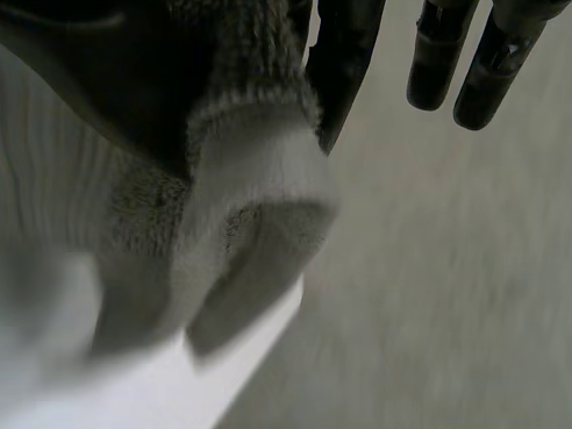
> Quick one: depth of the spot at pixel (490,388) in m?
0.604
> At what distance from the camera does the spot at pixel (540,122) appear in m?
0.528
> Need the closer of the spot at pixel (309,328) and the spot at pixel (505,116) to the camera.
spot at pixel (505,116)
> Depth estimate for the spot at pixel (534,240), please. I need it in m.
0.551
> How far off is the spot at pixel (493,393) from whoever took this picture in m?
0.603
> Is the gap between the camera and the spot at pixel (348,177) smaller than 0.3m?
No.
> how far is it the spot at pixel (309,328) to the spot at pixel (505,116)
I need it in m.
0.386
